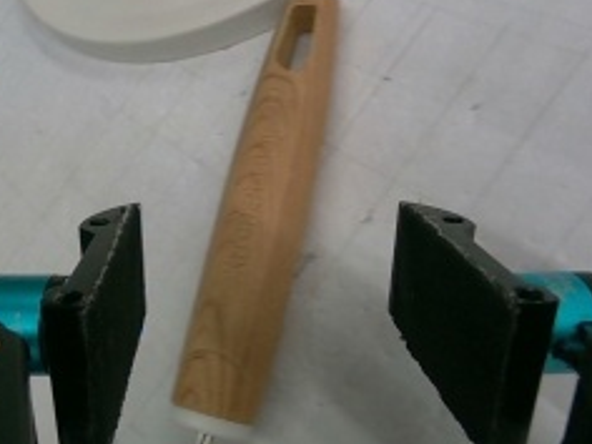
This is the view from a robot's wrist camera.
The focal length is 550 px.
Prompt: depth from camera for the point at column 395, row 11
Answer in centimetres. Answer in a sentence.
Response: The camera is 16.0cm from the point at column 395, row 11.

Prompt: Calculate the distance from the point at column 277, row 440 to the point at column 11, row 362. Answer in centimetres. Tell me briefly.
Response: Approximately 8.4cm.

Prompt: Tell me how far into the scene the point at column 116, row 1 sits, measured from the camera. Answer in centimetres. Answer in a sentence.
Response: It's 19.0cm away.

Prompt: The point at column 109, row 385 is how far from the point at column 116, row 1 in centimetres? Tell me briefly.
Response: Approximately 15.8cm.

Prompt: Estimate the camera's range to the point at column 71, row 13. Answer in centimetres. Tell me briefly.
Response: Estimated at 19.8cm.

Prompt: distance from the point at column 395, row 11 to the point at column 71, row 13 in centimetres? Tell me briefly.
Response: Approximately 12.0cm.

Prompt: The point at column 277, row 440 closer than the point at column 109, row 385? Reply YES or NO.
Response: NO

